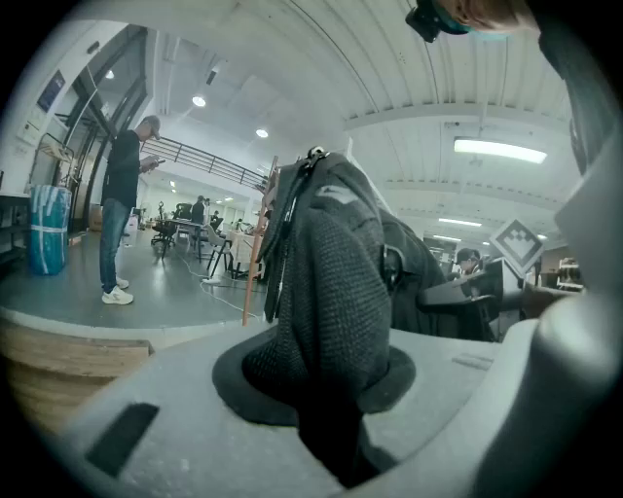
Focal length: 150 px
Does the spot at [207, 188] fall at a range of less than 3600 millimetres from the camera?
Nope
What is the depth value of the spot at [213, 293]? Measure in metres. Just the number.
1.632
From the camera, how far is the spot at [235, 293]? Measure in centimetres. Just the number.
181.4
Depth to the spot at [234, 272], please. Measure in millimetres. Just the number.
2364
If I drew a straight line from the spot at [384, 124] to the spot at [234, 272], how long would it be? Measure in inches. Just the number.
130.1
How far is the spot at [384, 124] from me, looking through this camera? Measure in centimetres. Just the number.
159.4
